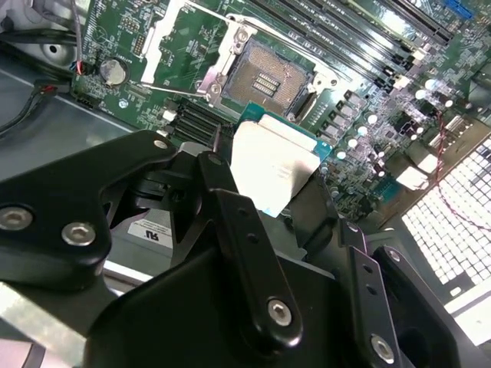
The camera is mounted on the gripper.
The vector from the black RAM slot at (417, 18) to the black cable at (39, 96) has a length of 29 cm.
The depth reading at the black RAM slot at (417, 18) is 22 cm.
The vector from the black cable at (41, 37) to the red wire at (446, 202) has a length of 35 cm.
